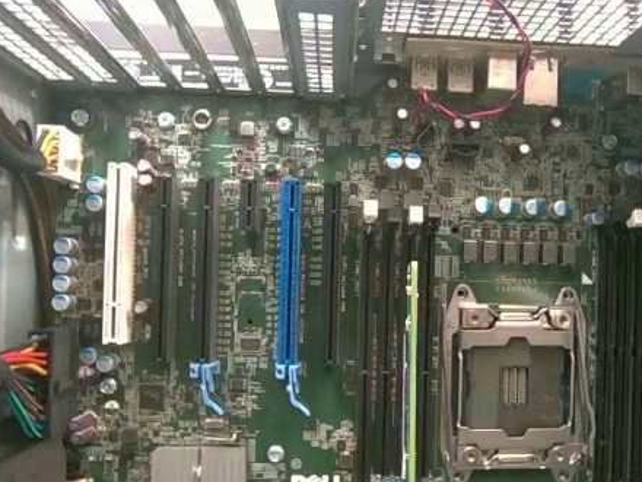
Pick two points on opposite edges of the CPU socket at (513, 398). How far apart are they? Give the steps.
Physical size ≈ 8.3 cm
Edges: (513, 305), (513, 469)
Apparent size = 469 − 305 = 164 px
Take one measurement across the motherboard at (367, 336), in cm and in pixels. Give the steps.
Physical size ≈ 26.7 cm
Edges: (81, 349), (612, 326)
Apparent size = √((612 − 81)² + (349 − 326)²) = 531 px
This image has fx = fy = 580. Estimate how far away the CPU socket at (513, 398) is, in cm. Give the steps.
Depth = focal length × physical size / apparent size = 580 × 8.3 / 164 = 29.4 cm
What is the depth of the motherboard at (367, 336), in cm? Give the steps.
Depth = focal length × physical size / apparent size = 580 × 26.7 / 531 = 29.2 cm
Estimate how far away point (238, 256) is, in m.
0.29
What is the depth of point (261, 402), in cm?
28.7
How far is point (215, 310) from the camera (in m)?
0.28
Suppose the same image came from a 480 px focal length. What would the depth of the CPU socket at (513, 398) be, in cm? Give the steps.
Depth = focal length × physical size / apparent size = 480 × 8.3 / 164 = 24.3 cm
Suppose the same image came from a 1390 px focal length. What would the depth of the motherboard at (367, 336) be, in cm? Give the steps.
Depth = focal length × physical size / apparent size = 1390 × 26.7 / 531 = 69.9 cm
